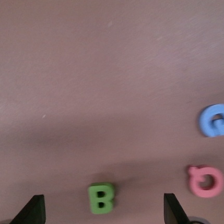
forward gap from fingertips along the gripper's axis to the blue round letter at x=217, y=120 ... 3.3 cm
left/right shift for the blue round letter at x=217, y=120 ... Right by 10.6 cm
